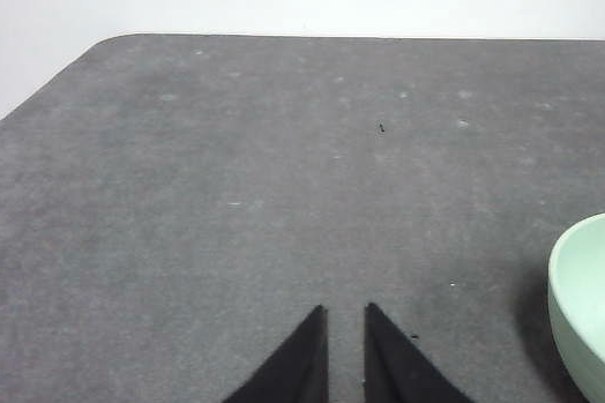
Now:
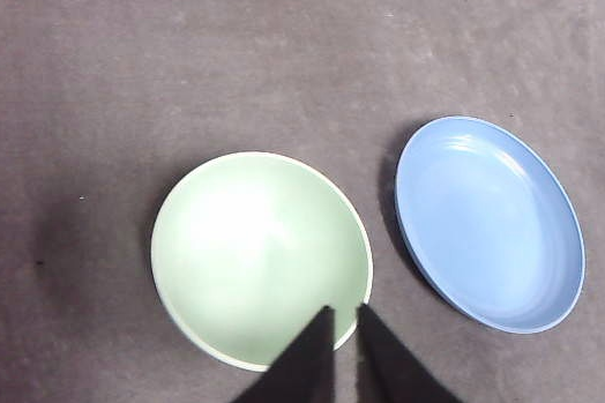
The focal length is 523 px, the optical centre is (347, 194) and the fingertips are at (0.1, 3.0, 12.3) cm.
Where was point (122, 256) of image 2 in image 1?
[502, 343]
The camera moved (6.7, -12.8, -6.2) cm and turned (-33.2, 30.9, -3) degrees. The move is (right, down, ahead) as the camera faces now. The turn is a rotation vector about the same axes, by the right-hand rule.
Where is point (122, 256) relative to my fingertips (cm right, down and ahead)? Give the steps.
Match in image 1: (502, 343)
Lens distortion: small
With the camera's turn undone = (502, 343) rotated by (33.2, -30.9, 3) degrees = (205, 23)
Disparity in y = 23 − 256 = -233 px
Pixels from centre = 23 − 194 = -171 px
Depth = (focal length × move down − pixels from centre × move ahead) ÷ disparity = (523 × (-12.8) − (-171) × (-6.2)) ÷ (-233) = (-6694.4 − 1060.2) ÷ (-233) = -7754.6 ÷ (-233) = 33.3 cm
Right of the camera = (x − centre x) × depth ÷ focal length = (122 − 347) × 33.3 ÷ 523 = -14.3 cm
Down from the camera = (y − centre y) × depth ÷ focal length = (256 − 194) × 33.3 ÷ 523 = 3.9 cm
From the fingertips = (right, down, depth) − fingertips = (-14.3, 3.9, 33.3) − (0.1, 3.0, 12.3) = (-14.4, 0.9, 21.0) cm
Would closing now pinch that exact spot? no
